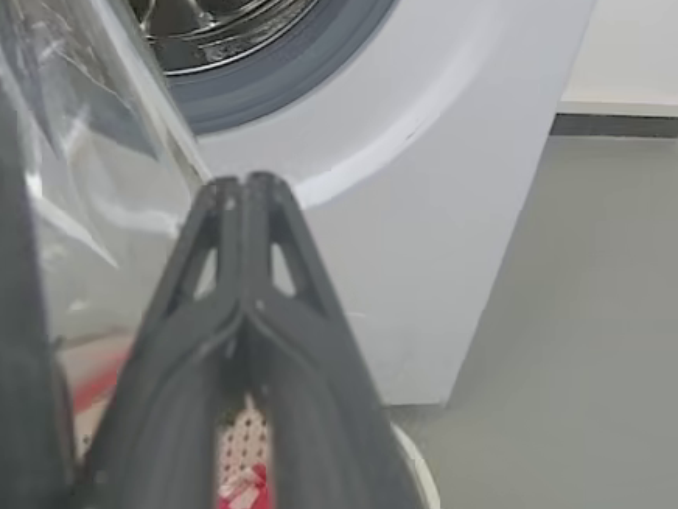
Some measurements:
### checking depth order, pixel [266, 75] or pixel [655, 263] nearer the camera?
Pixel [266, 75]

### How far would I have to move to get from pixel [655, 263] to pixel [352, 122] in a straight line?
679 mm

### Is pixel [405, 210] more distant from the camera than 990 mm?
No

